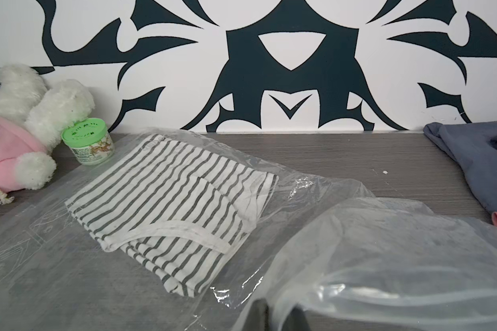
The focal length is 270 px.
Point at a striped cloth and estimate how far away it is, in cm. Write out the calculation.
Position in the image: (174, 206)
Opposite edges: (132, 257), (202, 148)
Span in pixels = √((202 - 132)² + (257 - 148)²) = 130 px
Physical span ≈ 20.6 cm
Depth = focal length · physical span / span in pixels = 270 · 20.6 / 130 = 42.8 cm
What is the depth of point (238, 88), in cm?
51.6
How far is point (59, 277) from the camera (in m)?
0.325
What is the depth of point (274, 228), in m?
0.375
